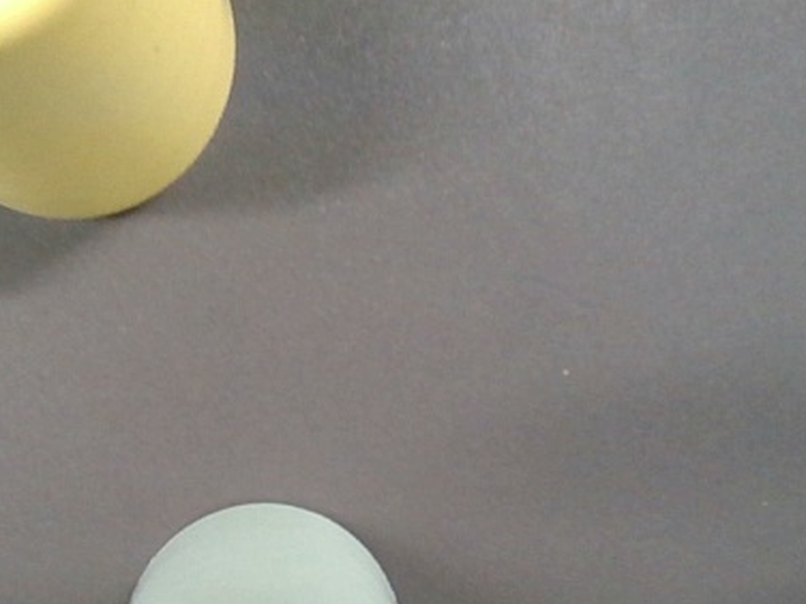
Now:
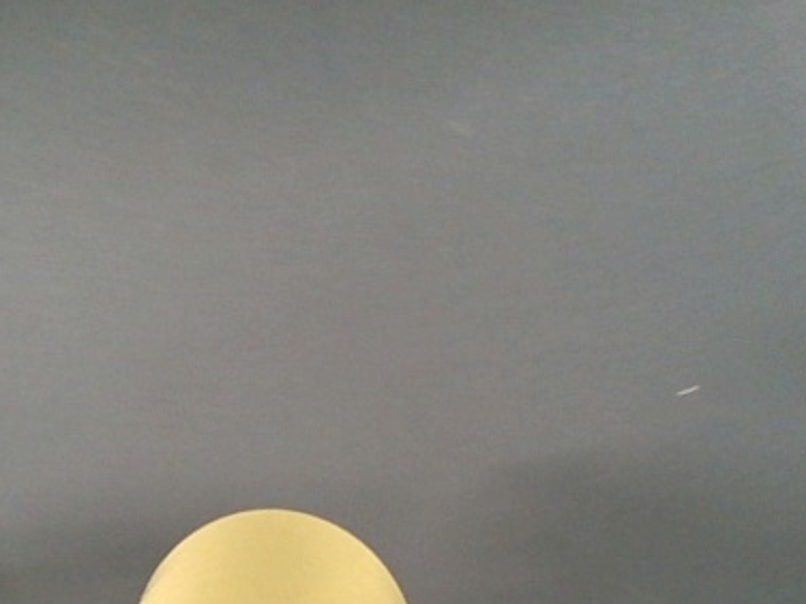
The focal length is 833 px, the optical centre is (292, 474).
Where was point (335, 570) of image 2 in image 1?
moved
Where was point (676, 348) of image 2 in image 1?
out of view
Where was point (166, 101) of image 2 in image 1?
out of view
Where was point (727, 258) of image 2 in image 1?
out of view
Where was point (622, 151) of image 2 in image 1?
out of view
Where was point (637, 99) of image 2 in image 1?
out of view
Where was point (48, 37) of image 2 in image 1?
out of view
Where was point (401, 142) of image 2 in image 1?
out of view
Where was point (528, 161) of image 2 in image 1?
out of view
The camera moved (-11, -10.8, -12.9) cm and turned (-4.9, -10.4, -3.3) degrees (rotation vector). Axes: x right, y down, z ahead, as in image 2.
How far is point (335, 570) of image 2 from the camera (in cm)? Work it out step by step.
Same point in image 1: it moved, so can't triangulate
Depth by eye ≈ 16.9 cm
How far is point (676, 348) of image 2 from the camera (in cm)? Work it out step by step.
Same point in image 1: out of view, so can't triangulate
Depth by eye ≈ 29.5 cm
